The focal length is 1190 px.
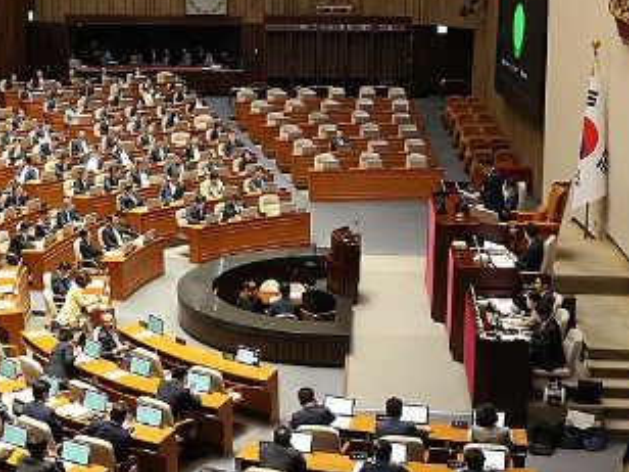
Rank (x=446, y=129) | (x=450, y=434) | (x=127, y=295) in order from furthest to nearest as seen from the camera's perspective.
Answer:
(x=446, y=129) > (x=127, y=295) > (x=450, y=434)

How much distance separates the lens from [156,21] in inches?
1429

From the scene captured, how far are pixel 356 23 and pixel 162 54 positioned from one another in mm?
6451

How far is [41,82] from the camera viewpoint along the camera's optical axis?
106 feet

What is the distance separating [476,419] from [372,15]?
26.9 meters

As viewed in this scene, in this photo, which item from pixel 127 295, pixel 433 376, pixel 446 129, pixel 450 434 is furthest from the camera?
pixel 446 129

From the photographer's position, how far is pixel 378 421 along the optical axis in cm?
1137

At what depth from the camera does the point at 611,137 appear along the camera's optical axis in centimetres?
1567

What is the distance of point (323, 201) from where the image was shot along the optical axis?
23978 millimetres

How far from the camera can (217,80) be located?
121 feet

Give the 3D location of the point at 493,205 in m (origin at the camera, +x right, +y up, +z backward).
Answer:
(2.86, 0.49, -19.04)

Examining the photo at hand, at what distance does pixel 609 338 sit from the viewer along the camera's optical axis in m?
13.4

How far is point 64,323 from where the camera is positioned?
48.7 ft

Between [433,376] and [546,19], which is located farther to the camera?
[546,19]

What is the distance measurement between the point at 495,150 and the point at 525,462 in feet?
49.2

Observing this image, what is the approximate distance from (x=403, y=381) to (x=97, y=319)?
407cm

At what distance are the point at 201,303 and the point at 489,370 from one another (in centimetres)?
517

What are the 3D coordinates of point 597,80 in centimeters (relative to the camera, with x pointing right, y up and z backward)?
(381, 209, -1602)

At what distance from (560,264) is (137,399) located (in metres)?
6.11

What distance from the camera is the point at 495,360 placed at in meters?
12.5

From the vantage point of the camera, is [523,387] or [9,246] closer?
[523,387]

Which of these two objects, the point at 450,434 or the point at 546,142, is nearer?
the point at 450,434

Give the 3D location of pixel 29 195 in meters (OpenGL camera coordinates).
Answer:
(-5.28, 0.75, -22.22)
